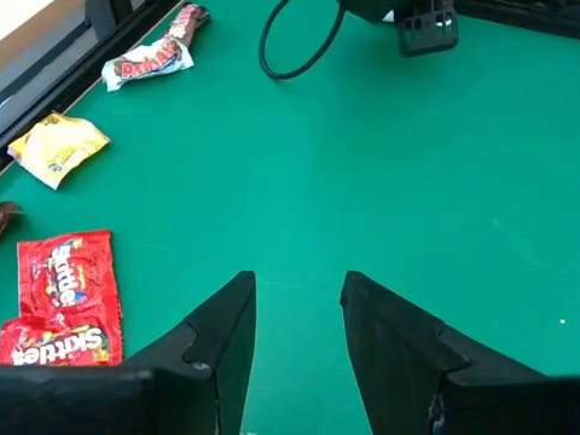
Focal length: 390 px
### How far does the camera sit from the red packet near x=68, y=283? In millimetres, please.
294 mm

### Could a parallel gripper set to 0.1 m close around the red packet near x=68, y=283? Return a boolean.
true

